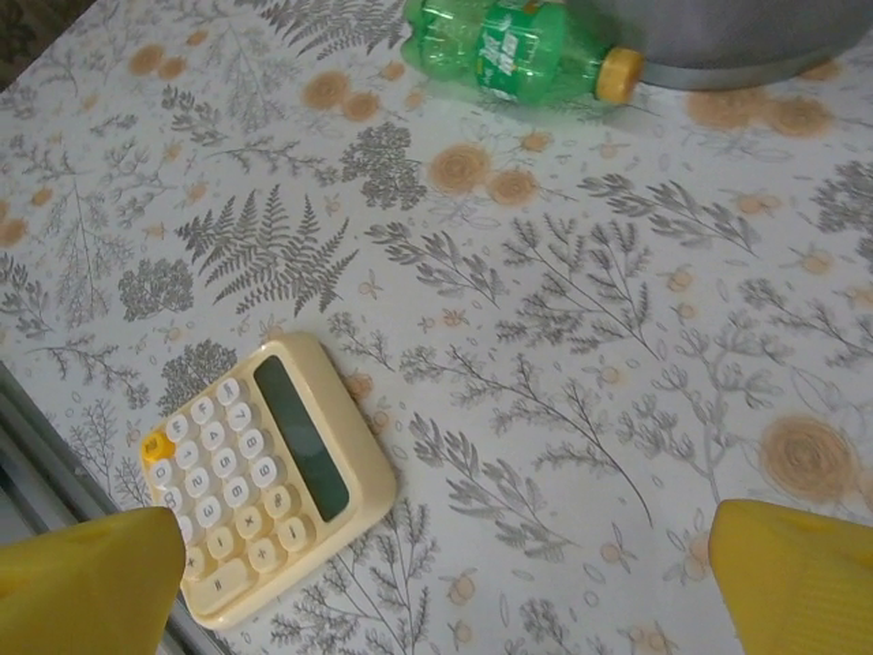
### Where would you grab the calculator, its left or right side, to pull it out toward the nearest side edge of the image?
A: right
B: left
B

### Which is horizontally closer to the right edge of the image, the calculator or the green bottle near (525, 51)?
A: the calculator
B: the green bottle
B

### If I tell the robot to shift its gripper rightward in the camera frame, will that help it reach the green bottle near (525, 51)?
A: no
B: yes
B

